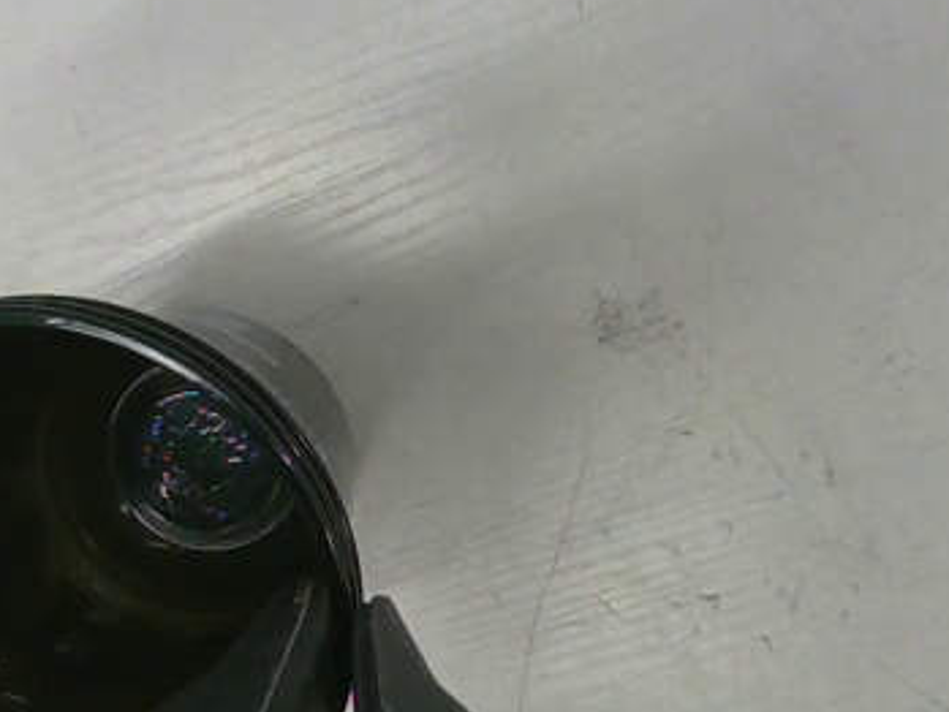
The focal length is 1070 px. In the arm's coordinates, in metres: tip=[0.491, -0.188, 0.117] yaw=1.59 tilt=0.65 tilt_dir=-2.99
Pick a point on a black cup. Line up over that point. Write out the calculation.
Black cup: at (20, 517)
Spot straight below the gripper: (403, 461)
Offset right in the picture ≈ -0.067 m
Offset up in the picture ≈ -0.001 m
Picture right, in the arm's axes = (cos(yaw), sin(yaw)) = (cos(1.59), sin(1.59)) = (-0.019, 1.000)
Picture up, in the arm's axes = (-sin(yaw), cos(yaw)) = (-1.000, -0.019)
Move = offset right × picture right + offset up × picture up = -0.067 × (-0.019, 1.000) + (-0.001) × (-1.000, -0.019) = (0.002, -0.067) m
New position = tip + move = (0.491, -0.188) + (0.002, -0.067) = (0.493, -0.255) m
Length of the move = √(0.002² + (-0.067)²) = 0.067 m
Already lined up (within 0.02 m)? 0.067 ≥ 0.02, so no
